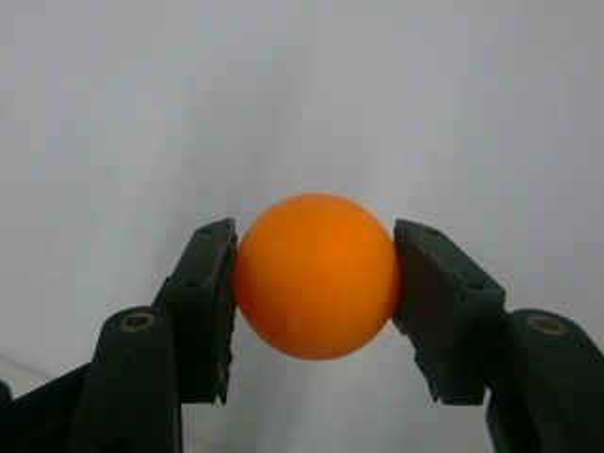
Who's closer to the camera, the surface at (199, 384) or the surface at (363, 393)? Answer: surface at (199, 384)
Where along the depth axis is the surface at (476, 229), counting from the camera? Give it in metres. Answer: 0.213
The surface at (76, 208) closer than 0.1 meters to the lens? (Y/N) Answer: N
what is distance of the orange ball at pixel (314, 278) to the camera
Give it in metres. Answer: 0.076
